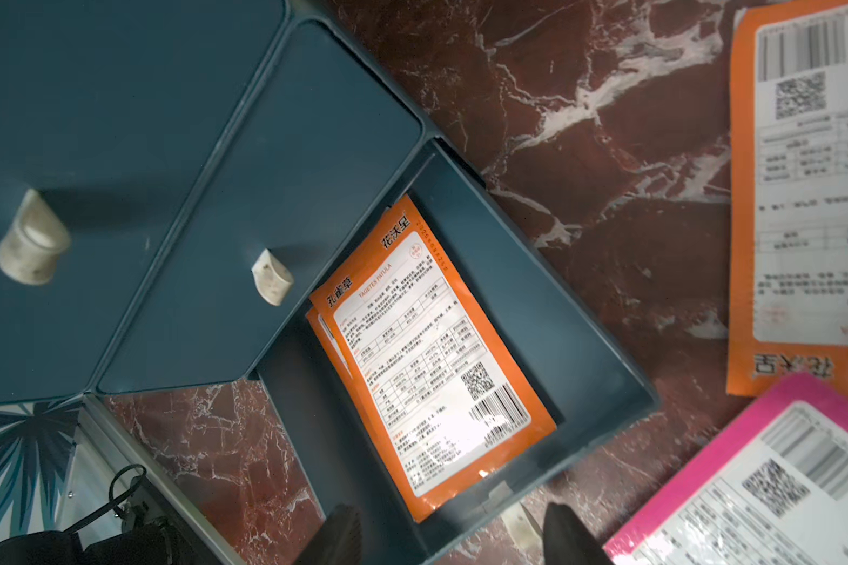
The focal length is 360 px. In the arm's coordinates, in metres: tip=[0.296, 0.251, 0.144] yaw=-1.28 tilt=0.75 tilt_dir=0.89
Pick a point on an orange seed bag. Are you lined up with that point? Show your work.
Orange seed bag: pixel (815, 220)
Where the gripper would land if lowered vertically: (556, 439)
Offset right in the image ≈ 0.117 m
Offset up in the image ≈ 0.097 m
Image right, in the arm's axes = (cos(yaw), sin(yaw)) = (cos(-1.28), sin(-1.28)) = (0.287, -0.958)
Image up, in the arm's axes = (-sin(yaw), cos(yaw)) = (0.958, 0.287)
Move = offset right × image right + offset up × image up = 0.117 × (0.287, -0.958) + 0.097 × (0.958, 0.287) = (0.127, -0.084) m
Target = tip + move = (0.296, 0.251) + (0.127, -0.084) = (0.423, 0.167) m
Distance to move = √(0.127² + (-0.084)²) = 0.152 m
Lined up (within 0.02 m)? 0.152 ≥ 0.02, so no
